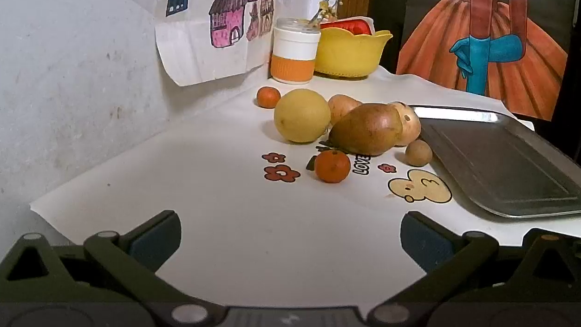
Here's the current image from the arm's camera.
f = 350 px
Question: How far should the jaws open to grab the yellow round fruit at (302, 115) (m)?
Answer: 0.058 meters

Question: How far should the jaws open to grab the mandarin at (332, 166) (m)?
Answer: 0.031 meters

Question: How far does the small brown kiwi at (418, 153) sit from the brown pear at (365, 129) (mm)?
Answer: 60 millimeters

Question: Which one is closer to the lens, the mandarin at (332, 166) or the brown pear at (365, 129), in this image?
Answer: the mandarin

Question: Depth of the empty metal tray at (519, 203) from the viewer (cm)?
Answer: 26.8 centimeters

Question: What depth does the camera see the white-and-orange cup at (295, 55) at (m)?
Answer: 0.580 meters

